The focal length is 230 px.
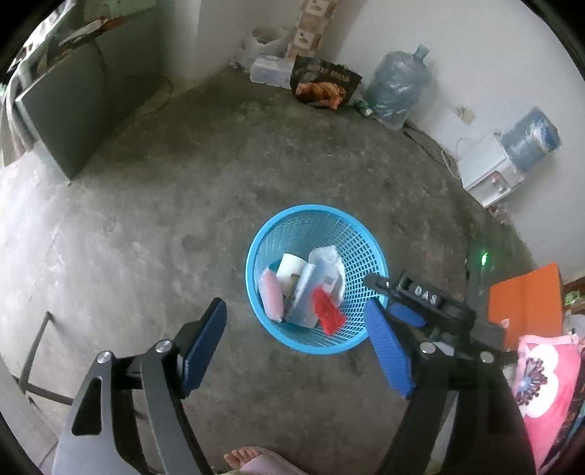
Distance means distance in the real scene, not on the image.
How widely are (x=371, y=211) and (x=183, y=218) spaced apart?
606 mm

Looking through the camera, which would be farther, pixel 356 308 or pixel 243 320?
pixel 243 320

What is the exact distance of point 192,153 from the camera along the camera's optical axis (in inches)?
25.36

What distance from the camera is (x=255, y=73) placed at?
813mm

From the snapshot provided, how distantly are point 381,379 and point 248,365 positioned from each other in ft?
1.31

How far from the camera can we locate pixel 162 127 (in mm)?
650

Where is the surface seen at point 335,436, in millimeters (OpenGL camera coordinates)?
(124, -540, -467)

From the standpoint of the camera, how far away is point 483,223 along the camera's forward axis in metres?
1.01

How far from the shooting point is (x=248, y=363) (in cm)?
49.5

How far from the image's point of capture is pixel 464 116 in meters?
0.88

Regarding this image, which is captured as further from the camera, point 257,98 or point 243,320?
point 257,98

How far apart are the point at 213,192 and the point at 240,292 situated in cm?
29.8

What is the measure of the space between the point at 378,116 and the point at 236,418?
53.64 inches

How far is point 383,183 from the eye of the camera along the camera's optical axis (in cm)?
82.0

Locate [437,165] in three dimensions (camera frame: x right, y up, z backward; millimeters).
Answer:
(830, 466, -1029)

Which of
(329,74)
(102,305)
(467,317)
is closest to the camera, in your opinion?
(467,317)

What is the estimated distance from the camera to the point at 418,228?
79.6 centimetres

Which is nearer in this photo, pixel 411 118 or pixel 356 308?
pixel 356 308

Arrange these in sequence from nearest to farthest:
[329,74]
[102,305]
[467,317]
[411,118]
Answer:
1. [467,317]
2. [102,305]
3. [329,74]
4. [411,118]

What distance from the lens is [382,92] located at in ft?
2.83

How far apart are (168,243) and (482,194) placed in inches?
63.82

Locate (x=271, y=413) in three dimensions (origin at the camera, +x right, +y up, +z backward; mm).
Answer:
(-51, -423, -461)

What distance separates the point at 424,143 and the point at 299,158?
34.97 inches
